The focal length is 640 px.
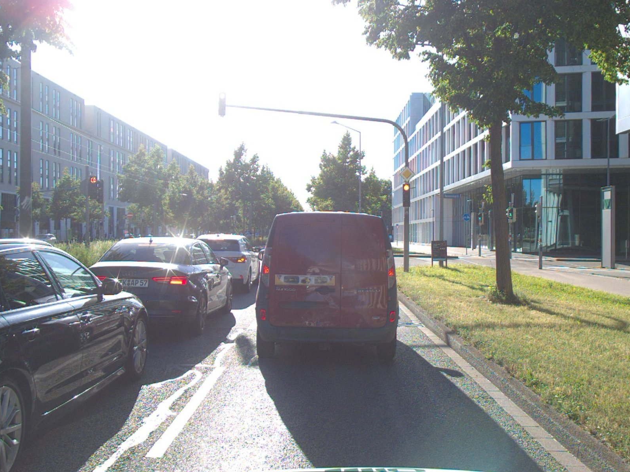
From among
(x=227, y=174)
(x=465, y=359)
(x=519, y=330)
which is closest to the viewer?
(x=465, y=359)

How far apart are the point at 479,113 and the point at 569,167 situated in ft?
125

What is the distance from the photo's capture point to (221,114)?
2332 centimetres

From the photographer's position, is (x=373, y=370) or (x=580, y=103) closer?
(x=373, y=370)

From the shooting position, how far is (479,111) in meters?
13.6

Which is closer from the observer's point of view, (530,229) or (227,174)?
(530,229)

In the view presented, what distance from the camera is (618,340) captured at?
27.1ft

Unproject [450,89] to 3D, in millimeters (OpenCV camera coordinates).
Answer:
(3230, -3325, 15036)

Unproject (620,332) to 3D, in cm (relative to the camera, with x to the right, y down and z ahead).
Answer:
(451, 136, 923)

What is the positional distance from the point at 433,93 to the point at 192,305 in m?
8.77

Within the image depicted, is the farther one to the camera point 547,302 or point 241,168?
point 241,168

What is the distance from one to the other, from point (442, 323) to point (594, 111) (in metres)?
43.0

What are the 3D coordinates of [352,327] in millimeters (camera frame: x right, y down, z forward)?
(440, 1029, 7450)

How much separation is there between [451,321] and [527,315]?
69.9 inches

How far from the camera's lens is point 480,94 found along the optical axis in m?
13.3

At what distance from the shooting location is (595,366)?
6.82 m

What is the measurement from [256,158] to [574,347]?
206 feet

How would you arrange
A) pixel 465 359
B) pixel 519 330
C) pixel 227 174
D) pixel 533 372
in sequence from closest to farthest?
pixel 533 372 < pixel 465 359 < pixel 519 330 < pixel 227 174

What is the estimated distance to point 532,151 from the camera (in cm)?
4889

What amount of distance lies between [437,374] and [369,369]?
79 centimetres

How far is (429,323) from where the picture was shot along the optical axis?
1118 cm

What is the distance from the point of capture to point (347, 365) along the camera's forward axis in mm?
7510

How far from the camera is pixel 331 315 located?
7.43m
